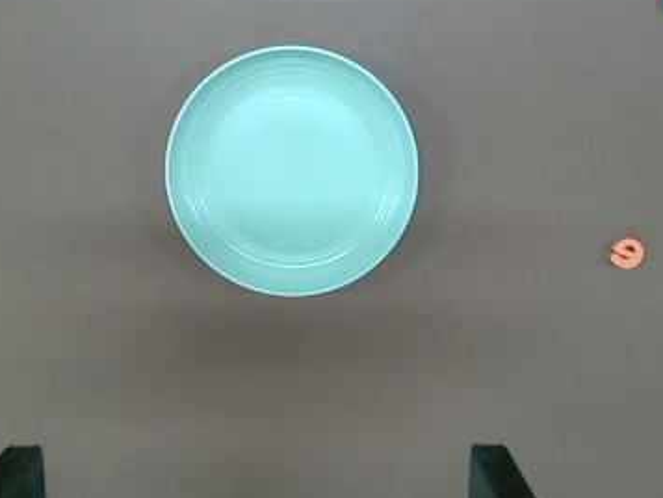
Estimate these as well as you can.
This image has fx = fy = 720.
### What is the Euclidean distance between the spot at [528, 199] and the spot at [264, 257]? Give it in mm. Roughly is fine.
220 millimetres

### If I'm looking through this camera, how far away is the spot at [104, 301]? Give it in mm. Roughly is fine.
603 millimetres

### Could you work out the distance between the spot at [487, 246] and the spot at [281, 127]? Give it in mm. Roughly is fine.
196 millimetres

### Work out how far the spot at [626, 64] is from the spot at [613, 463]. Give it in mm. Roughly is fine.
346 millimetres

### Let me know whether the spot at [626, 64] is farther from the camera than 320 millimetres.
Yes

